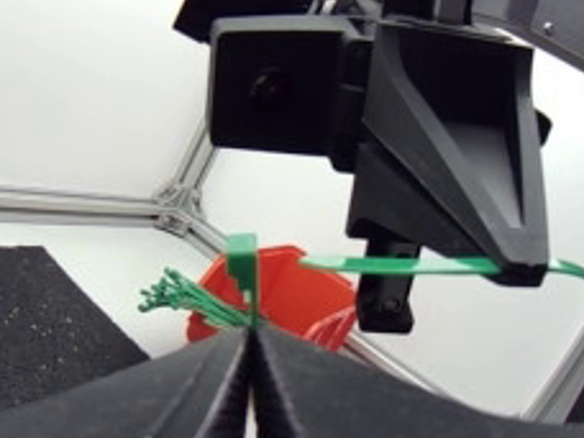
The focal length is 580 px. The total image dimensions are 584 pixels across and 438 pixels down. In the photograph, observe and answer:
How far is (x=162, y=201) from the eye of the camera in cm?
100.8

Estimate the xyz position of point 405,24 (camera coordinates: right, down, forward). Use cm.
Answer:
(3.3, -5.5, 15.8)

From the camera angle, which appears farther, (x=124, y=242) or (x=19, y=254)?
(x=124, y=242)

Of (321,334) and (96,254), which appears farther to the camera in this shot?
(96,254)

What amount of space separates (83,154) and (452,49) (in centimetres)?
76.5

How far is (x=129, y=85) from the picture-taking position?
83.0cm

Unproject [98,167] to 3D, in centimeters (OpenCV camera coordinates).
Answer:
(-30.1, -7.8, 86.9)

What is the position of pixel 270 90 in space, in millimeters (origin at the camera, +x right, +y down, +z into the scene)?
(-7, -44, 197)

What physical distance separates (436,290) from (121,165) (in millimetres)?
533

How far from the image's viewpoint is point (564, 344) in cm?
76.1

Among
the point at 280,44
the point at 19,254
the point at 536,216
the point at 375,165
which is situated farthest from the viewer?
the point at 19,254

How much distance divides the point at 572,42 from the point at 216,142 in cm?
21.7

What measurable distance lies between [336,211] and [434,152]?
800 millimetres

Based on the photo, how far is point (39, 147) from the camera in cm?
75.6

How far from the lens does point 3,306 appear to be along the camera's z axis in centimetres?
53.1

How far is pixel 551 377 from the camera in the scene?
0.747 meters

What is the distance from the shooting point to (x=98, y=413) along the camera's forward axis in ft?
0.178

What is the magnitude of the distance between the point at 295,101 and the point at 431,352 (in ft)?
2.394

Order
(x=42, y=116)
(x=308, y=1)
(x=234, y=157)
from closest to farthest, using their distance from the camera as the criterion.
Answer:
1. (x=308, y=1)
2. (x=42, y=116)
3. (x=234, y=157)

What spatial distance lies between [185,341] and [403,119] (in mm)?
585

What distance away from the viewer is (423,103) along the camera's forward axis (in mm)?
143

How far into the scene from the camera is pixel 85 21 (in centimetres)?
70.8

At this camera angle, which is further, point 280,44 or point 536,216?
point 280,44
